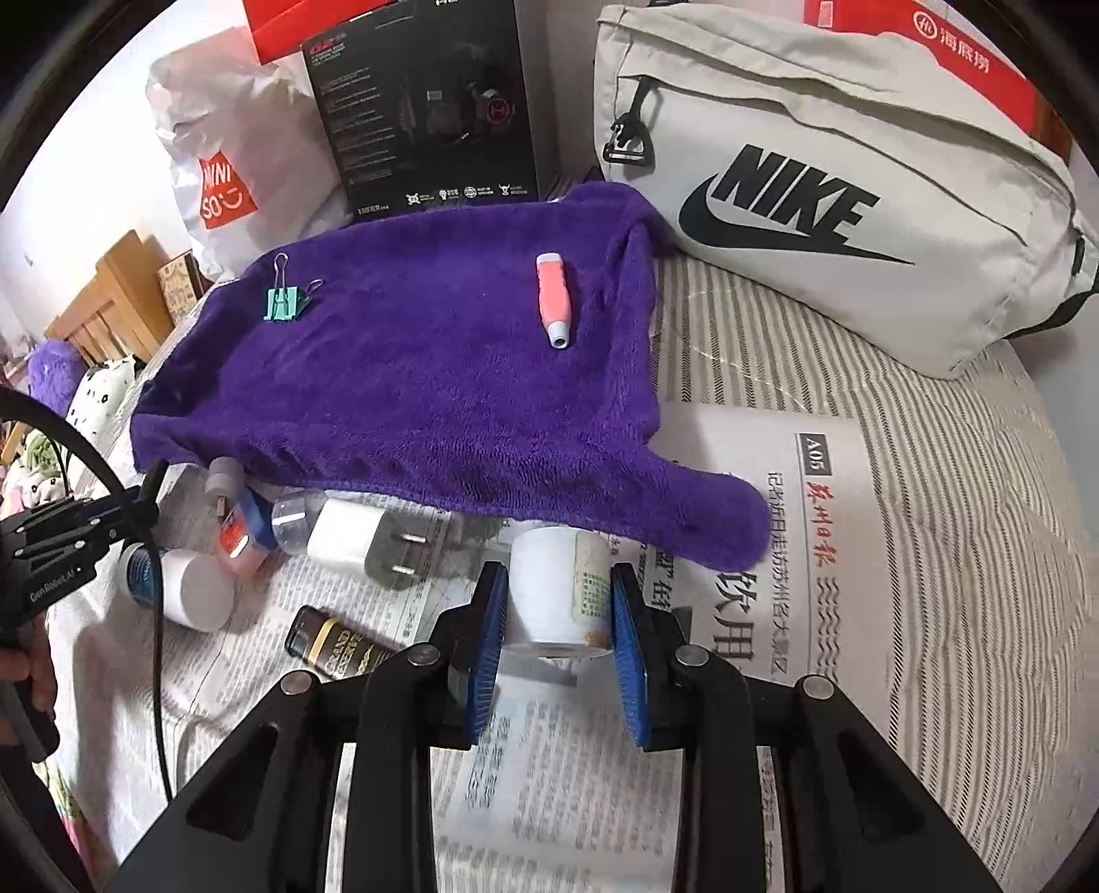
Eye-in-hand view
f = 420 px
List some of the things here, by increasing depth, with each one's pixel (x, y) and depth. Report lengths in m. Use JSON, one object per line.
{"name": "small black bottle", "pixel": [336, 650], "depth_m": 0.128}
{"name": "white power adapter", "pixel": [359, 540], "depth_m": 0.136}
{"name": "purple towel", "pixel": [422, 367], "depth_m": 0.212}
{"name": "pink screwdriver handle", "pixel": [553, 296], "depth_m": 0.217}
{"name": "green binder clip", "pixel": [285, 303], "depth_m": 0.259}

